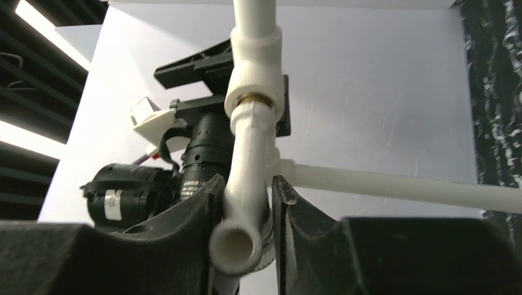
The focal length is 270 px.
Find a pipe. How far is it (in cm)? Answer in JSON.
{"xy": [473, 196], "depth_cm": 25.7}
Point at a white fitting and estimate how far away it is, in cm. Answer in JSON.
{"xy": [236, 238], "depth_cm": 10.5}
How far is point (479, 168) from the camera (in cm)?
49.8
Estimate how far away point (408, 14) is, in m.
0.677
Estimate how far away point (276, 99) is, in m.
0.158
